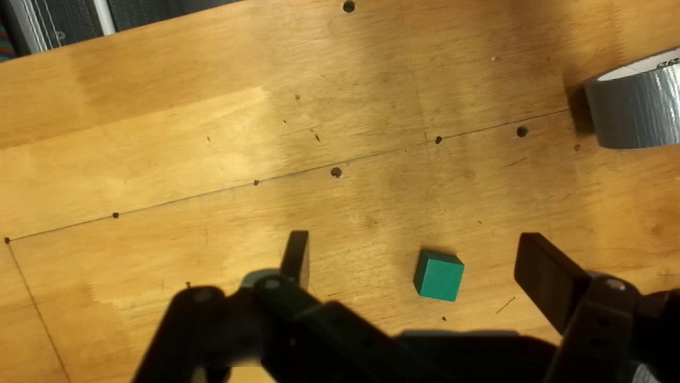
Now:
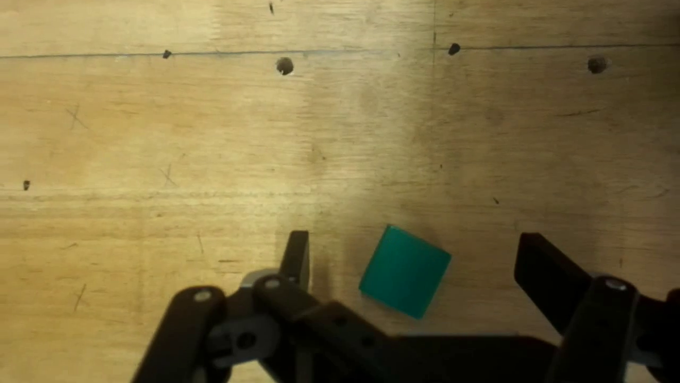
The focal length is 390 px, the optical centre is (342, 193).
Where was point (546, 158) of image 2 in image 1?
[503, 191]
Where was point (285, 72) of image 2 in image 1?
[337, 176]
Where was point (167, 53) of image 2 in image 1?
[256, 181]
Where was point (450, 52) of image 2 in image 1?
[436, 142]
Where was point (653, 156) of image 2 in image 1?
[560, 177]
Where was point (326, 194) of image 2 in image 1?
[382, 242]
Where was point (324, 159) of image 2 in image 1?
[375, 223]
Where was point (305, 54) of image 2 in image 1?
[347, 163]
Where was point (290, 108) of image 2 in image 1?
[346, 197]
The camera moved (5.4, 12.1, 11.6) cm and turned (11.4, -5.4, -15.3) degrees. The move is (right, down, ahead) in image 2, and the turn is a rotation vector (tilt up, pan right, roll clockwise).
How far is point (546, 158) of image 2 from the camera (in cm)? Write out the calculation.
In image 1: (503, 191)
Lens distortion: small
Corrected for the turn = (503, 191) rotated by (-11.4, 5.4, 15.3) degrees = (537, 322)
Disparity in y = 322 - 158 = 164 px
Pixels from centre = 322 - 193 = 129 px
Depth = (focal length * move down - pixels from centre * move ahead) / disparity = (390 * 12.1 - 129 * 11.6) / 164 = (4719 - 1496.4) / 164 = 3222.6 / 164 = 19.6 cm
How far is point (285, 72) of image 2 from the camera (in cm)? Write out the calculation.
In image 1: (337, 176)
Lens distortion: small
Corrected for the turn = (337, 176) rotated by (-11.4, 5.4, 15.3) degrees = (368, 258)
Disparity in y = 258 - 72 = 186 px
Pixels from centre = 258 - 193 = 65 px
Depth = (focal length * move down - pixels from centre * move ahead) / disparity = (390 * 12.1 - 65 * 11.6) / 186 = (4719 - 754) / 186 = 3965 / 186 = 21.3 cm
